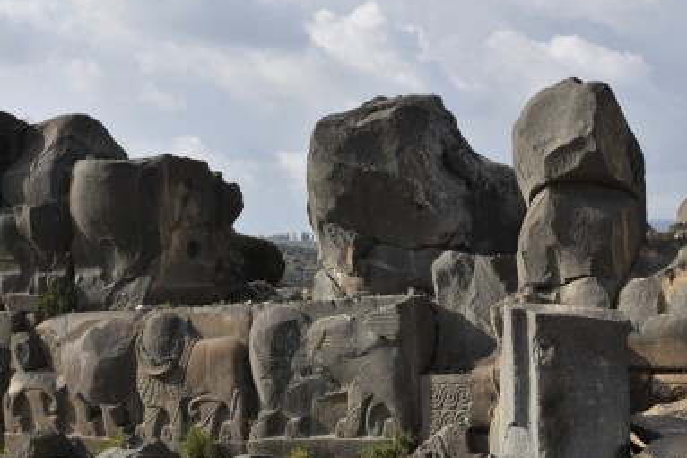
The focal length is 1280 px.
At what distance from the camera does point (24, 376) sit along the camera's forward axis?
1215 centimetres

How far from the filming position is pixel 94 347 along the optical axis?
11493 mm

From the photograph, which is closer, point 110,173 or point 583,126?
point 583,126

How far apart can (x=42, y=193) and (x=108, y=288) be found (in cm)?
130

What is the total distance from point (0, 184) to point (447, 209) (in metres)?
4.82

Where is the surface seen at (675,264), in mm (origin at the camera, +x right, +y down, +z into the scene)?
(2375, 256, 9136)

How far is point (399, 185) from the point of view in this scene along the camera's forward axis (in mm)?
11579

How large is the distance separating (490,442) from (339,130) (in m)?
4.17

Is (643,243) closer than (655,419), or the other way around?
(655,419)

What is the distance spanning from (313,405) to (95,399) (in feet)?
7.71

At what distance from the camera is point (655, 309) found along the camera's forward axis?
29.5 feet

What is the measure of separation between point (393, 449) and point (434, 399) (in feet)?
1.62

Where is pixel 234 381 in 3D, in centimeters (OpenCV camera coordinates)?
(-91, 126, 1062)

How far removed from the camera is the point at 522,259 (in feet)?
31.7

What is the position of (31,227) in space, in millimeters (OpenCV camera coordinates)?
(-3088, -16, 12761)

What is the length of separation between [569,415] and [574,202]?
105 inches

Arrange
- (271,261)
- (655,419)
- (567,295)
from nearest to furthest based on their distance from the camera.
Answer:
(655,419)
(567,295)
(271,261)

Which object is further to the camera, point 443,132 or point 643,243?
point 443,132

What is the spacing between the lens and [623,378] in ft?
24.1

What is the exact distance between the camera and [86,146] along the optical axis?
43.7 feet

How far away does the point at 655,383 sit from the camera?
8.80m

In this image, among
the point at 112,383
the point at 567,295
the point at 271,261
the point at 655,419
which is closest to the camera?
the point at 655,419

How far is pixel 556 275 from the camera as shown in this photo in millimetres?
9522
